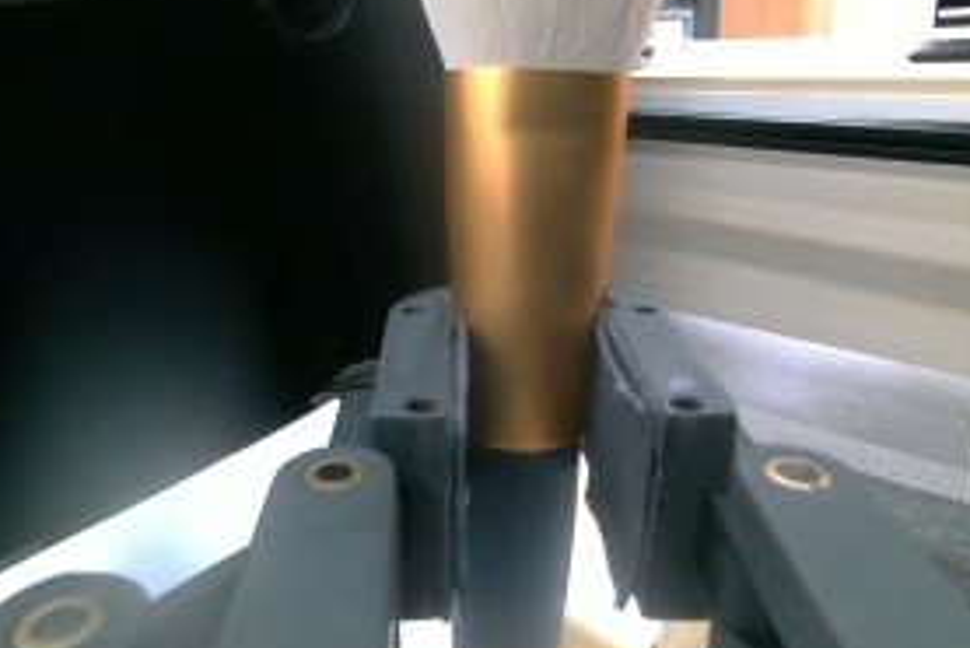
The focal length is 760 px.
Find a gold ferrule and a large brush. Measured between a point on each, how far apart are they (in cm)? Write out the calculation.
Gold ferrule: at (537, 120), depth ~ 7.5 cm
Large brush: at (537, 15), depth ~ 7.6 cm
Offset across the image ~ 1.1 cm
Depth offset = 7.6 - 7.5 = 0.1 cm
Straight-line distance = sqrt(offset across the image**2 + depth offset**2) = sqrt(1.1**2 + 0.1**2) = 1.1 cm
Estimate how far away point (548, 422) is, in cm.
8.9
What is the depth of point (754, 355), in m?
1.505
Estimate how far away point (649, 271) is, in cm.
160.4
